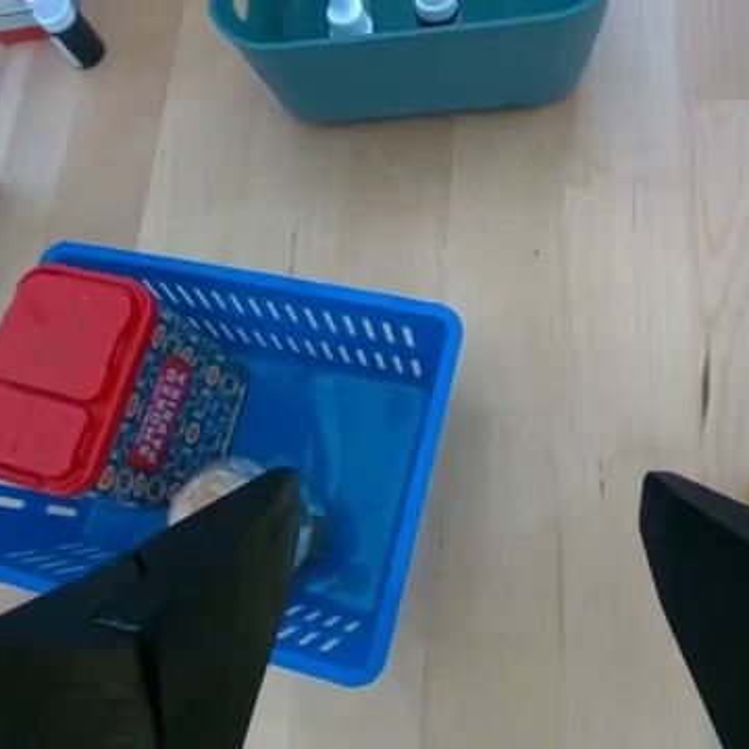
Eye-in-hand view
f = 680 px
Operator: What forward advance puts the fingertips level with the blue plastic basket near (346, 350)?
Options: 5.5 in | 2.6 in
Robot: 5.5 in
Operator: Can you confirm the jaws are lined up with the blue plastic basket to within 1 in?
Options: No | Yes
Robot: No
